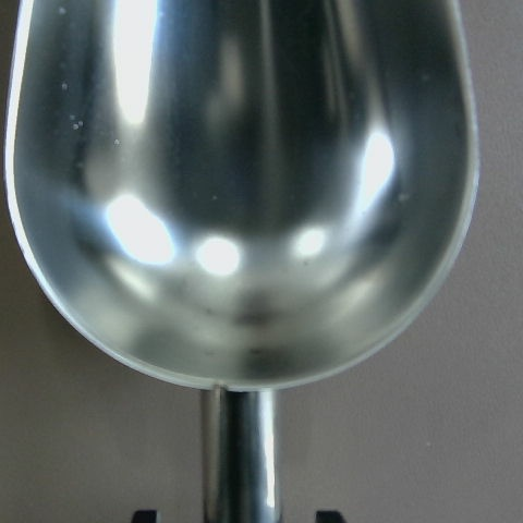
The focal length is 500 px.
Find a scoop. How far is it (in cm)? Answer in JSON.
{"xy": [241, 179], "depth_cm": 12.4}
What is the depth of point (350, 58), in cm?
11.6
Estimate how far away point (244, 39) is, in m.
0.12
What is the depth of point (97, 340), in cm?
10.5
